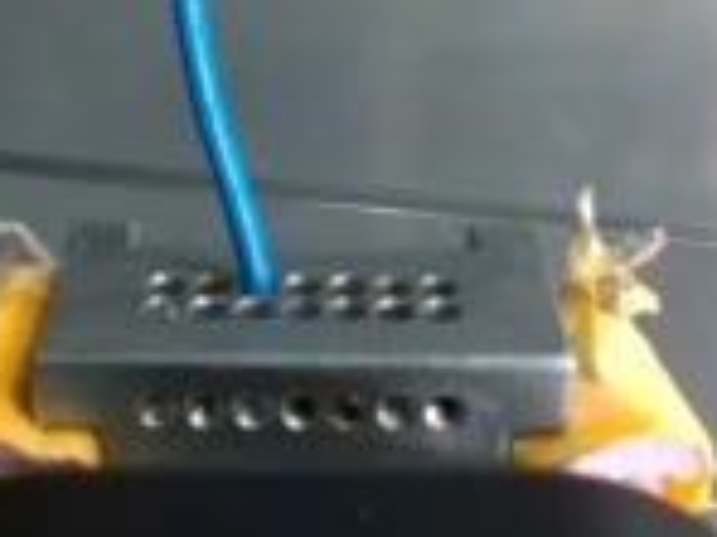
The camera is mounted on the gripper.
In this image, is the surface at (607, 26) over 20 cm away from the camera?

Yes.

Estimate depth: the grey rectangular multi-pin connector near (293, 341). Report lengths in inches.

4.5 in.

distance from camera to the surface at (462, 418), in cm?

11.4 cm.

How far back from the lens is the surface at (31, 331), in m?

0.120 m.

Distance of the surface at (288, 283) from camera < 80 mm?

No.

